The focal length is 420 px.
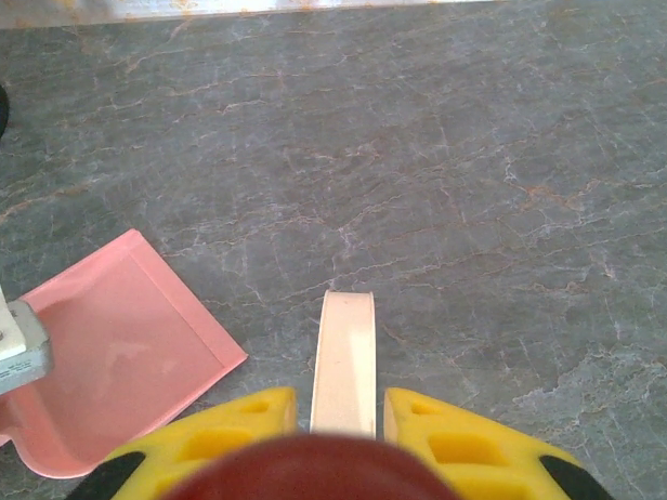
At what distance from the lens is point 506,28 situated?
0.43 m

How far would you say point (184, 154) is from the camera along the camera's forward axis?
0.38 m

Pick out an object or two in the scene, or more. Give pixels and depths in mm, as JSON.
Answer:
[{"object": "table", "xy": [478, 155], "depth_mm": 351}, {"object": "dustpan", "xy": [110, 362], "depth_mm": 290}]

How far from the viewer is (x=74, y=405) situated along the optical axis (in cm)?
27.8

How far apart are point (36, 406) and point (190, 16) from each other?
43.4cm

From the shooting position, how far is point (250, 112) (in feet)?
1.32

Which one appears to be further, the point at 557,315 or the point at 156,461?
the point at 557,315

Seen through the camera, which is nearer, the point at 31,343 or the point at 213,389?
the point at 31,343

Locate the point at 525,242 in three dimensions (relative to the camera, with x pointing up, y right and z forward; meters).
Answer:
(0.005, 0.141, 0.306)

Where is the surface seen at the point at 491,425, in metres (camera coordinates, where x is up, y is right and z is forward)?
(-0.031, 0.028, 0.074)

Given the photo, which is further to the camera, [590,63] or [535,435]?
[590,63]

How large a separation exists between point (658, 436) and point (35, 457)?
36.5cm

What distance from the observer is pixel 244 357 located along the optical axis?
0.928 ft

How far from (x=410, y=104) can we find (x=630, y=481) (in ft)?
1.05

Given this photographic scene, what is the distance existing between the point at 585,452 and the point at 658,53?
376mm

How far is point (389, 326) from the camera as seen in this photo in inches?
11.23

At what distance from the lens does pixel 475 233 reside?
12.37 inches

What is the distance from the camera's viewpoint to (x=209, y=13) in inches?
19.42
